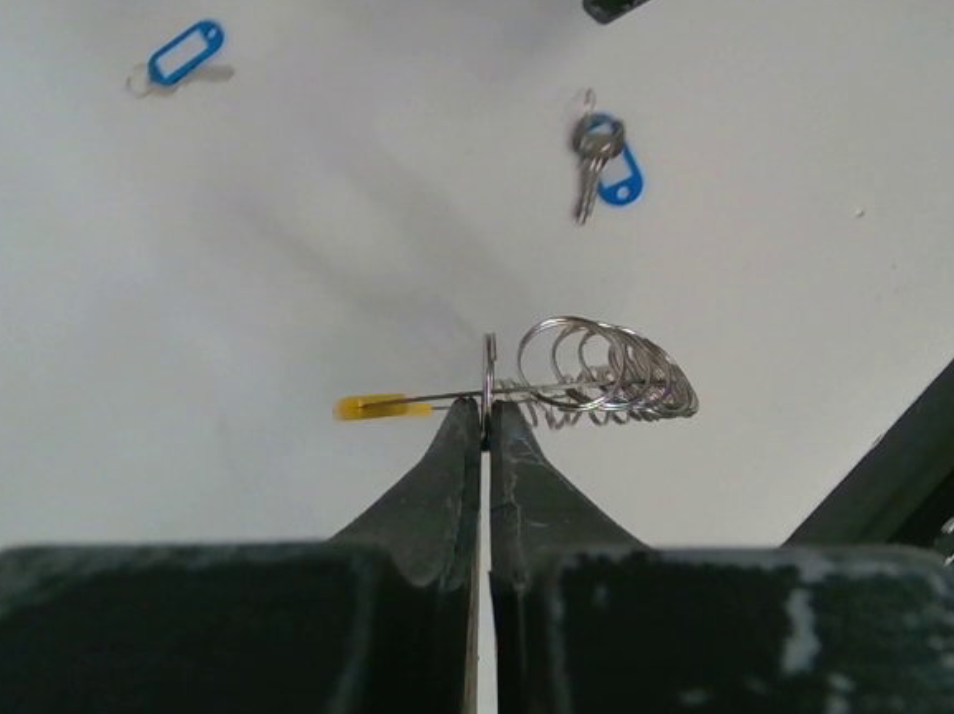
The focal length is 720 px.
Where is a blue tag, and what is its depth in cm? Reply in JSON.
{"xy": [195, 43], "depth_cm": 39.8}
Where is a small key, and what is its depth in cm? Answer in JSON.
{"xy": [601, 141], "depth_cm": 34.4}
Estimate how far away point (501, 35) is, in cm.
36.4
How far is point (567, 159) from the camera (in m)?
0.348
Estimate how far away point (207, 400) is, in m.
0.366
